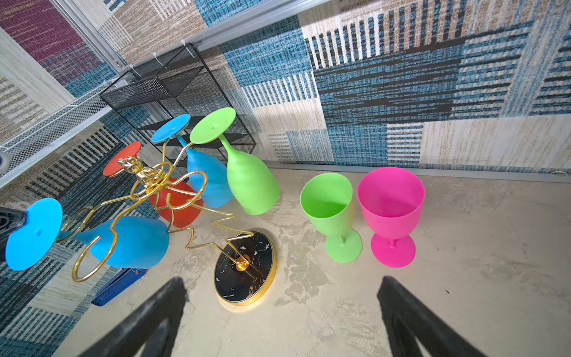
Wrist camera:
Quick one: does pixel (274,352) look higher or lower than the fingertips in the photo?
lower
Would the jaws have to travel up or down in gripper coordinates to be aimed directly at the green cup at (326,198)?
down
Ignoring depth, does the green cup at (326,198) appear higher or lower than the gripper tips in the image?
higher
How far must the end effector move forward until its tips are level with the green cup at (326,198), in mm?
247mm
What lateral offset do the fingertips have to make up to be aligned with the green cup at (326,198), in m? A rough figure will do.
right by 0.08m
